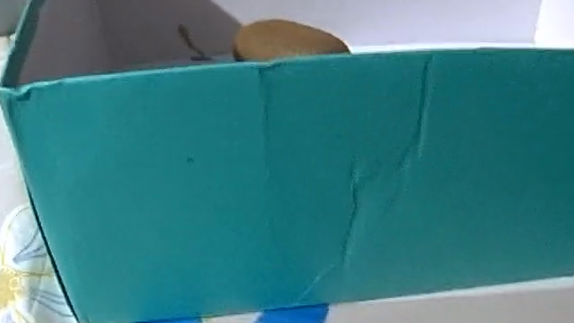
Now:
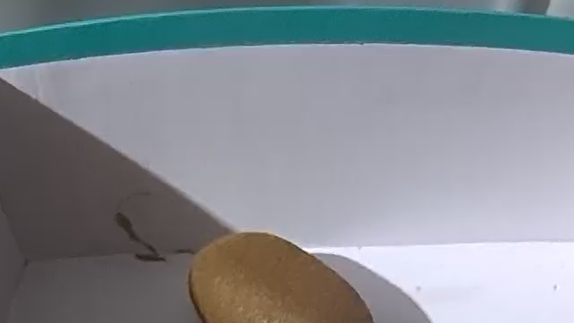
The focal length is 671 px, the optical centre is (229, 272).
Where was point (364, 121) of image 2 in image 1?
out of view
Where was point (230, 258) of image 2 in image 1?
[258, 30]
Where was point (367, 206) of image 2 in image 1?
[343, 16]
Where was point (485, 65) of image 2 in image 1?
out of view
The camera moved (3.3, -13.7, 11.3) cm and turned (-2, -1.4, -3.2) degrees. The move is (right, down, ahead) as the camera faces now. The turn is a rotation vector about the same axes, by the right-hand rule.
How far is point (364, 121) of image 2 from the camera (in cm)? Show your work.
Same point in image 1: out of view, so can't triangulate
Depth by eye ≈ 22.6 cm
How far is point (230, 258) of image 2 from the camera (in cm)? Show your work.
Same point in image 1: (258, 30)
Lens distortion: too large to triangulate
Depth by eye ≈ 22.9 cm
